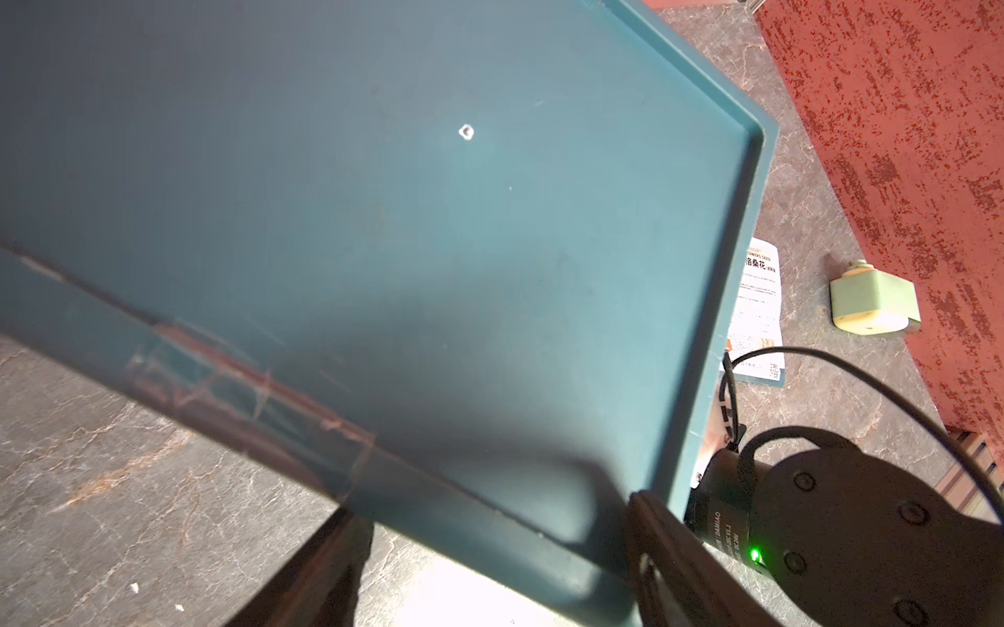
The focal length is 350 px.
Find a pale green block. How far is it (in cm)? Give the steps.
Location: (875, 301)
Endpoints: (872, 265), (877, 334)
Size in the image = sqrt((877 - 872)^2 + (334 - 265)^2) = 69 px
Actual size ≈ 8.3 cm
Depth = focal length * actual size / size in the image = 350 * 8.3 / 69 = 42.1 cm
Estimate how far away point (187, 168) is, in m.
0.08
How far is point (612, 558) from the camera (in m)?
0.10
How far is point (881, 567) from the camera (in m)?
0.12
